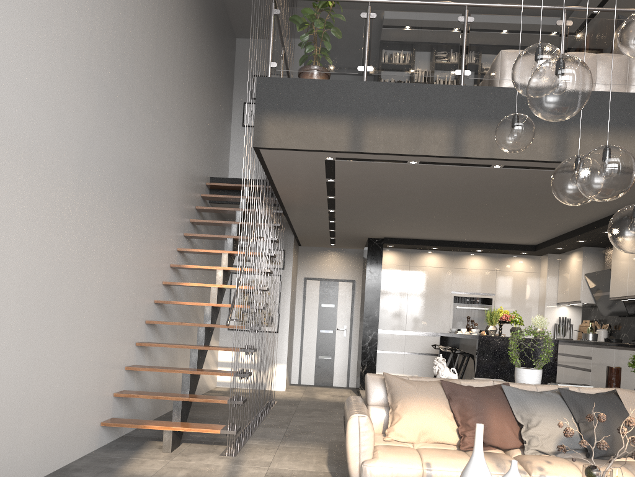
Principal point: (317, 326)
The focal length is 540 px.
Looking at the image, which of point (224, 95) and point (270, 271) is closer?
point (270, 271)

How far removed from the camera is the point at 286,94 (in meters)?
4.62

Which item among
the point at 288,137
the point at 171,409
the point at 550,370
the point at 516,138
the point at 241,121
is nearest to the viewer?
the point at 516,138

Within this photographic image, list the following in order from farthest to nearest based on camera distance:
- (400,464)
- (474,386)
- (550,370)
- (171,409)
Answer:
1. (171,409)
2. (550,370)
3. (474,386)
4. (400,464)

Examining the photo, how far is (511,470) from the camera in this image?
8.43 feet

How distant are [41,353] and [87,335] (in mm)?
664

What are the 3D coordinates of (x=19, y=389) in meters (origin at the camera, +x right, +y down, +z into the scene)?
(-1.89, 0.39, 3.43)

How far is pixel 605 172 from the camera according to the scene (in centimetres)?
226

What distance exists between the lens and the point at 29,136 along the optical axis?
3383 millimetres

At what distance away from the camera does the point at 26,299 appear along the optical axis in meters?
3.45

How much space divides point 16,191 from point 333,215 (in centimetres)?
459

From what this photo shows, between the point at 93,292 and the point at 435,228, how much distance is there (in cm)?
503

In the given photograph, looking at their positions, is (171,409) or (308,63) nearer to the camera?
(308,63)

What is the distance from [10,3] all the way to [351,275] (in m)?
7.72

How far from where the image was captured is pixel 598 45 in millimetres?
4606

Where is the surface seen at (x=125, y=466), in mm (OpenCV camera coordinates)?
(-1475, 1067, 4171)

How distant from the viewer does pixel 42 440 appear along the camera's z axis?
12.3ft

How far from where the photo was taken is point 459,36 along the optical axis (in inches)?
183

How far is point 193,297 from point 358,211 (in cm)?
252

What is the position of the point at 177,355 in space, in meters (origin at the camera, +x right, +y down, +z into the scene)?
(-1.77, 0.36, 6.87)

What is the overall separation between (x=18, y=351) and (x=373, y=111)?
3.29 m

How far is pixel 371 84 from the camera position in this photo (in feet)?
15.1

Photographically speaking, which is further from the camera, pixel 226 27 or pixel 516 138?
pixel 226 27
